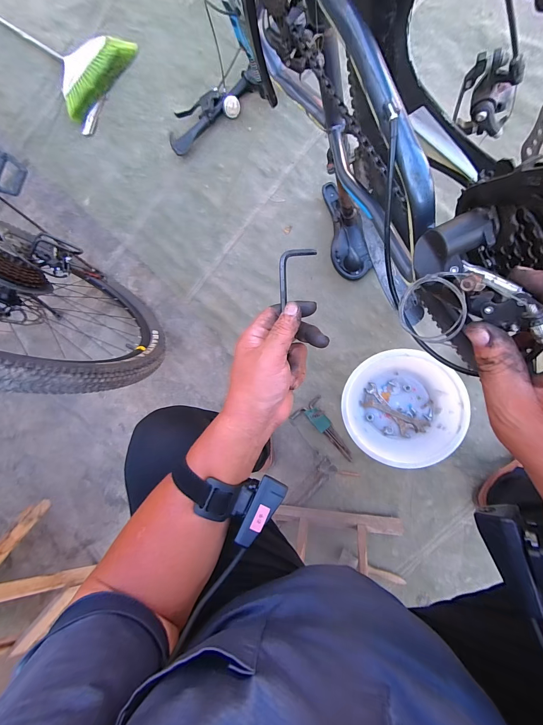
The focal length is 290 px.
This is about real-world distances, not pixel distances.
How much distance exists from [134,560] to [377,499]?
61.0cm

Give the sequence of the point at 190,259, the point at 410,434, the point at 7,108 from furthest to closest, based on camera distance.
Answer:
1. the point at 7,108
2. the point at 190,259
3. the point at 410,434

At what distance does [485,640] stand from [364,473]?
1.274ft

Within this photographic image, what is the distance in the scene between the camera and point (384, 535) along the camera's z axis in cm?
71.1

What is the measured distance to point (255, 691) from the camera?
16.9cm

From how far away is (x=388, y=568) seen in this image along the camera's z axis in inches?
27.75

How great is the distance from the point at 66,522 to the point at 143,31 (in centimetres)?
153.4

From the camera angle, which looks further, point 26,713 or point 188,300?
point 188,300

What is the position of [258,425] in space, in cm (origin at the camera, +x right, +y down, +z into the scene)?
(-1.2, 6.1, 28.4)

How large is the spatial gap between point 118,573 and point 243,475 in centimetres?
13.5

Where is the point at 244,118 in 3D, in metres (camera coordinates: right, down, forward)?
(-0.074, -0.679, 0.816)

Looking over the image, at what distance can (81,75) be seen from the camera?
86.5 cm

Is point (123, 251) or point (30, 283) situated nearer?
point (30, 283)

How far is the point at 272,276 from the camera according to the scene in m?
0.793

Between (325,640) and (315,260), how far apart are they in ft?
2.358

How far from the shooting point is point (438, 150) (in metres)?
0.292

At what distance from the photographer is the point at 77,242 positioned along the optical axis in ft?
3.017

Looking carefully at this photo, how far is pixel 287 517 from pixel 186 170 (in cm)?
99.5

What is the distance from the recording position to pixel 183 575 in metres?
0.274

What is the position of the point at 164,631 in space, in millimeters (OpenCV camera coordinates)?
(-90, 225, 246)

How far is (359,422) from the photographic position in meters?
0.714

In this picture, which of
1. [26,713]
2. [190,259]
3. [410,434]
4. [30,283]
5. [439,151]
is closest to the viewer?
[26,713]

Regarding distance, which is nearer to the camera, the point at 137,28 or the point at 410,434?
the point at 410,434
